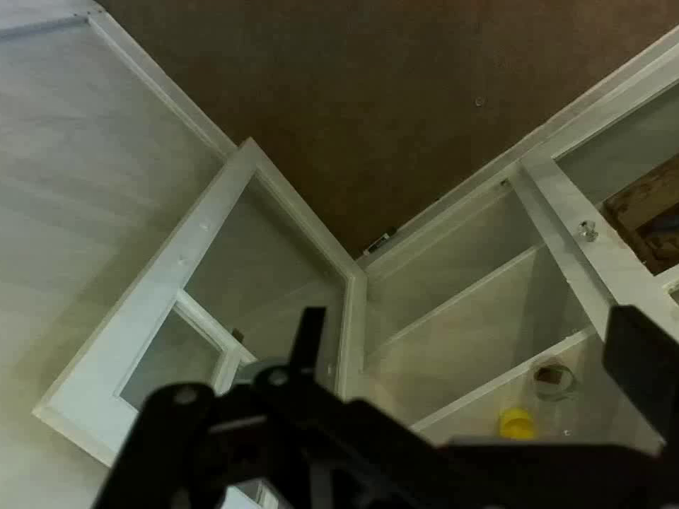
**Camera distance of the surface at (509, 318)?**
Its depth is about 41.6 in.

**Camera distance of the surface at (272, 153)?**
Its depth is about 53.6 in.

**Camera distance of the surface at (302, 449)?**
Its depth is about 3.9 in.

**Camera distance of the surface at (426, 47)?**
Its depth is about 46.8 in.

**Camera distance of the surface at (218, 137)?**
Its depth is about 48.7 in.

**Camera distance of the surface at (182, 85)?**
Its depth is about 50.2 in.

